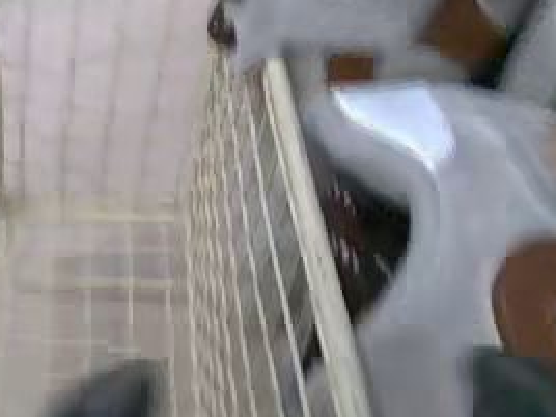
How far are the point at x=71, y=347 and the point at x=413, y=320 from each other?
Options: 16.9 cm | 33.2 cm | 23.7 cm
16.9 cm
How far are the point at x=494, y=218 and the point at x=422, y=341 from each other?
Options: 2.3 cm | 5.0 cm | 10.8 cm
2.3 cm
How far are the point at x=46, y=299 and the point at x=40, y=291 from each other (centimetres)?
0.4 cm.
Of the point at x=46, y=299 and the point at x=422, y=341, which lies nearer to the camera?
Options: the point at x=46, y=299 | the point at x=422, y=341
the point at x=422, y=341
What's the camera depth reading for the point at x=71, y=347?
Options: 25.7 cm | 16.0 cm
25.7 cm
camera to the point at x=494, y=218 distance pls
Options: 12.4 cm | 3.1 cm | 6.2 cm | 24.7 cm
12.4 cm
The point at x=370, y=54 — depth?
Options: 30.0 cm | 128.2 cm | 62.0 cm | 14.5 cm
14.5 cm
